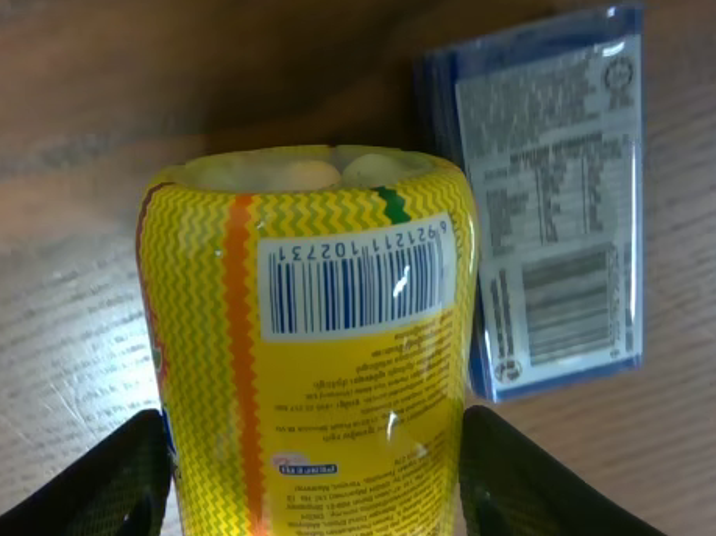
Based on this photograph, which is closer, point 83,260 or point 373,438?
point 373,438

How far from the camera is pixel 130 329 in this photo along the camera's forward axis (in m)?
0.12

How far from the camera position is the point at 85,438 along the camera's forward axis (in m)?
0.13

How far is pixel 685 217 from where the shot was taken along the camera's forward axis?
0.442 feet

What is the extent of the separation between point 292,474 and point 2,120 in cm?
9.3

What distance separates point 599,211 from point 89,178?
0.11 m

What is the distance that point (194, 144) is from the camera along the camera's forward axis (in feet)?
0.35

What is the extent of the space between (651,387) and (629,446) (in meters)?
0.02

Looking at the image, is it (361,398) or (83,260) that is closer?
(361,398)

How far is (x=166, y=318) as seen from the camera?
7.4cm

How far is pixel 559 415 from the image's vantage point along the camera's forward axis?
15.2cm

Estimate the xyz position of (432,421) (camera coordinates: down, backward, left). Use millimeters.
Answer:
(25, -83, -12)

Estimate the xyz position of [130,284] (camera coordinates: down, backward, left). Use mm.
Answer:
(4, -116, 55)

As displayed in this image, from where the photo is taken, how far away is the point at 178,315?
72 millimetres

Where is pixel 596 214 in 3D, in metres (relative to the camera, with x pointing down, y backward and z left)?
(-0.011, -0.104, -0.046)

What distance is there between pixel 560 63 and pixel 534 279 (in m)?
0.04

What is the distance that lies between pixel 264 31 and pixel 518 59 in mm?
50

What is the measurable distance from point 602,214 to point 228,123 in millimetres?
79

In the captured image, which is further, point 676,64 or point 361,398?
point 676,64

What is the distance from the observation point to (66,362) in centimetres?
12.0

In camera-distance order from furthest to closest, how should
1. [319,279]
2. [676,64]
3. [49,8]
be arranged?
[676,64], [49,8], [319,279]

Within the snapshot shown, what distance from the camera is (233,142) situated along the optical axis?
109 mm

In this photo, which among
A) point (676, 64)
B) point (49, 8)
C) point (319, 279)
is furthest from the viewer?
point (676, 64)
